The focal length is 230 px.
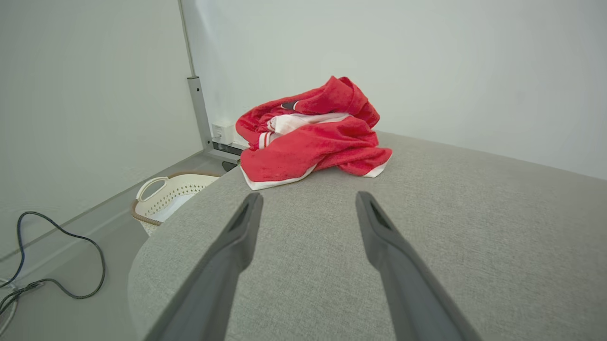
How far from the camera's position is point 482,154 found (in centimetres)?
40.3

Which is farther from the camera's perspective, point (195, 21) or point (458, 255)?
point (195, 21)

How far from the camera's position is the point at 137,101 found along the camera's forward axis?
777mm

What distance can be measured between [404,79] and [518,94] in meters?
0.28

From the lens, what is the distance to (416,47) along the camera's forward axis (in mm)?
610

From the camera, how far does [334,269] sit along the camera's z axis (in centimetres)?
21.4

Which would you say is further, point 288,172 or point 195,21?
point 195,21

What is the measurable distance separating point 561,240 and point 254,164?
357mm

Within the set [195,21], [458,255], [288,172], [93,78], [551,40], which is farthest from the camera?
[195,21]

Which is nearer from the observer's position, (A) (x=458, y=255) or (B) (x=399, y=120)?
(A) (x=458, y=255)

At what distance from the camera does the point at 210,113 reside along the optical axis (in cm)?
107.7

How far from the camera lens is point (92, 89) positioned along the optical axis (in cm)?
65.3

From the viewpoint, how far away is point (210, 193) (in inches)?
12.38

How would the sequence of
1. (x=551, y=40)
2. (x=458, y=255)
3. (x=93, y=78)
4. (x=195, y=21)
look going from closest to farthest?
(x=458, y=255) < (x=551, y=40) < (x=93, y=78) < (x=195, y=21)

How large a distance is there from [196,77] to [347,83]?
80.9 cm

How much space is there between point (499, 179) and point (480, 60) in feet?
1.31

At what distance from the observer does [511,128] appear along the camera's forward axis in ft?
1.97

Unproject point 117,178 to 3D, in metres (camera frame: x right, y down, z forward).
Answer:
(-0.621, 0.054, 0.773)

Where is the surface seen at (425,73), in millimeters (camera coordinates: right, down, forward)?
(336, -243, 629)

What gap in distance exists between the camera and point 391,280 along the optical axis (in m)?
0.07

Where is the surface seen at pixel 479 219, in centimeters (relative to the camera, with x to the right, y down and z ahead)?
(19.9, 6.4, 25.8)

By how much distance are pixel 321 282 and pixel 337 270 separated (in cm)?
1.9

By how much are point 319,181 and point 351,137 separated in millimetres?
81
